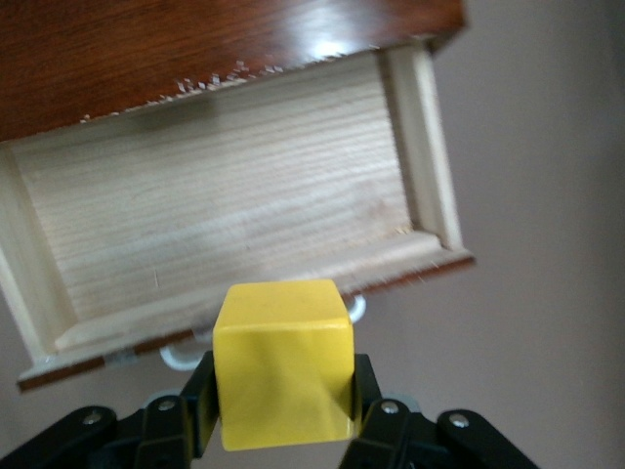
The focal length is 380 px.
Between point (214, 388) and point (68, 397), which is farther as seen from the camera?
point (68, 397)

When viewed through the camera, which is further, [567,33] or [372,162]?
[567,33]

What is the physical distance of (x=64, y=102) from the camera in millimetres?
217

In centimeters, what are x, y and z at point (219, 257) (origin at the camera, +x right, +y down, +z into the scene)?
(-8.3, 1.9, 32.7)

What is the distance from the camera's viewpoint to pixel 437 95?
0.443 meters

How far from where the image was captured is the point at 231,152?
315 millimetres

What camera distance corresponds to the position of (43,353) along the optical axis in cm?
28.5

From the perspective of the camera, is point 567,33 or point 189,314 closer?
point 189,314

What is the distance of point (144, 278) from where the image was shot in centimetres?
32.3

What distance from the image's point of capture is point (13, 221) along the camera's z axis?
0.285 meters

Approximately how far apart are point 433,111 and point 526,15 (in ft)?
0.937

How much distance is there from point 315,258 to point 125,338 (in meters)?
0.165

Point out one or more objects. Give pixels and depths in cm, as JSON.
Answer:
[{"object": "yellow block", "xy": [284, 362], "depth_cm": 13.9}, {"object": "drawer", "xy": [225, 225], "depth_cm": 32.4}]

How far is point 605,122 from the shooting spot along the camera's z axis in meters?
0.471

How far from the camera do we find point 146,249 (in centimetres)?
32.0

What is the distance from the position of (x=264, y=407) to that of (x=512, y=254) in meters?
0.436

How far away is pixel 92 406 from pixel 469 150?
0.453m

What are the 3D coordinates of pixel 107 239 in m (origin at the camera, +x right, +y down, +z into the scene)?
(-0.174, 0.003, 0.315)
